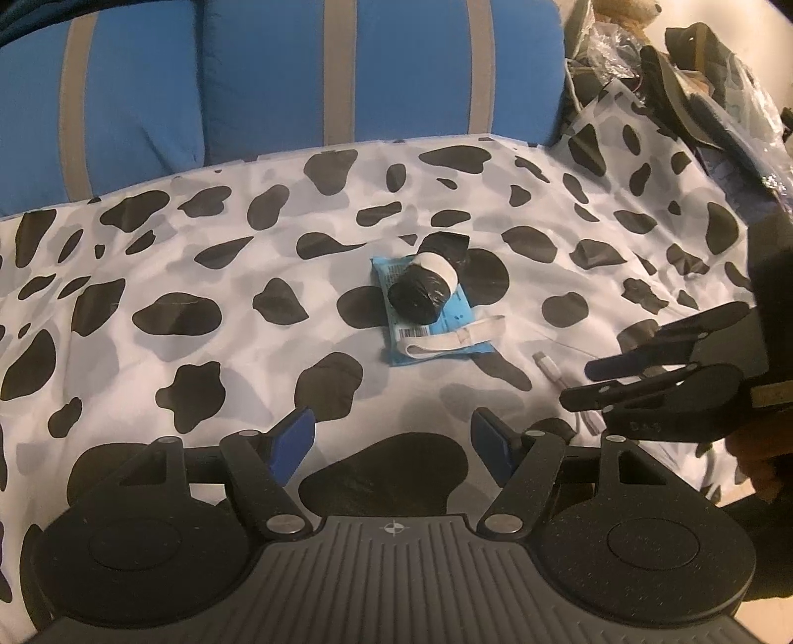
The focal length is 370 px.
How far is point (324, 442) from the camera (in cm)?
23.1
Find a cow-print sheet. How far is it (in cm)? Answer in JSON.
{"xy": [204, 302], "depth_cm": 29.8}
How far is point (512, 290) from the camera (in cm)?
33.8
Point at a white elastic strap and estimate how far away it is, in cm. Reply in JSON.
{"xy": [483, 329], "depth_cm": 29.1}
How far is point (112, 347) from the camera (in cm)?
24.2
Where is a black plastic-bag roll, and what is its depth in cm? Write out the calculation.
Location: (427, 283)
Opposite edges: (411, 263), (455, 289)
Apparent span = √((455 - 411)² + (289 - 263)²) = 51 px
Real span ≈ 4.1 cm
Distance from the camera = focal length × real span / apparent span = 370 × 4.1 / 51 = 29.7 cm
